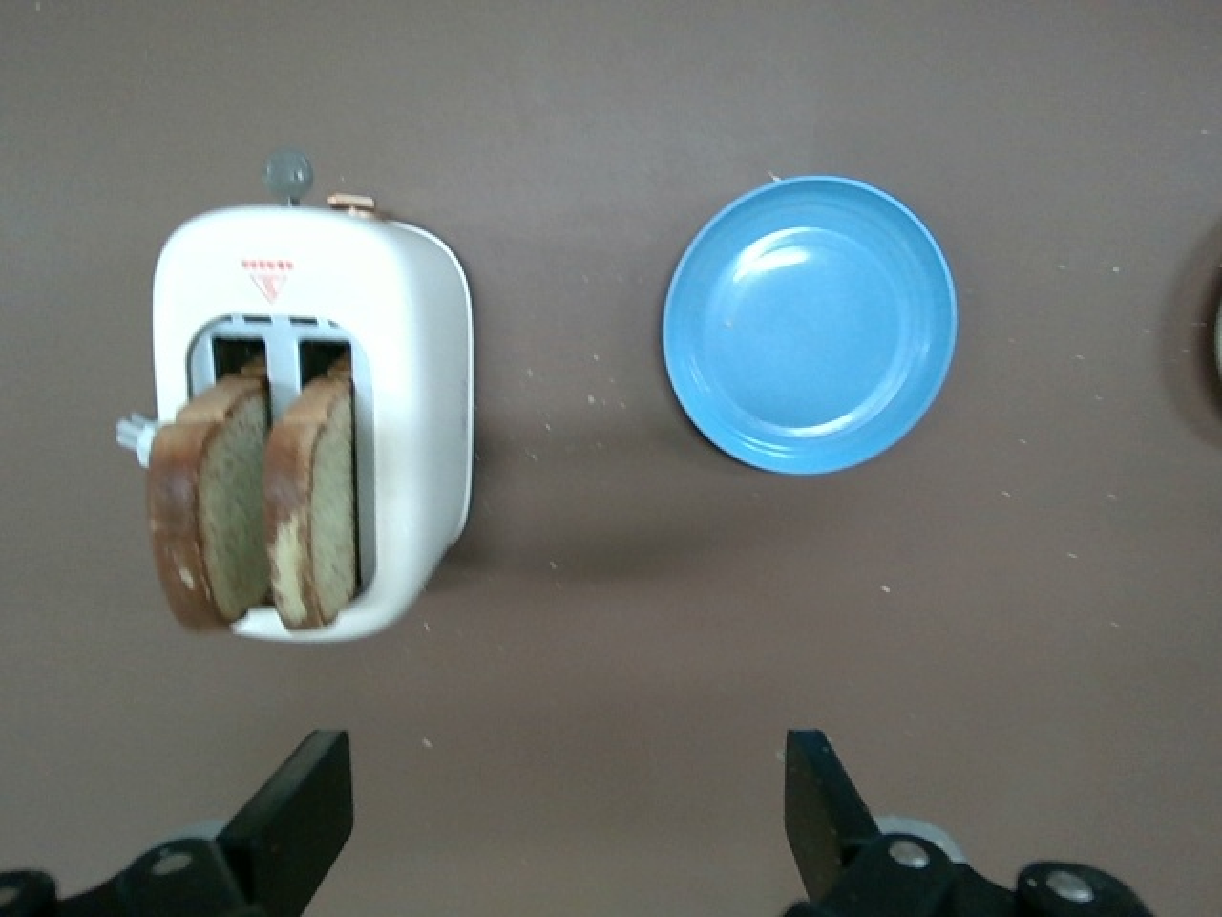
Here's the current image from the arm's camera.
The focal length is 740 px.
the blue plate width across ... 200mm
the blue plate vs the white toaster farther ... the blue plate
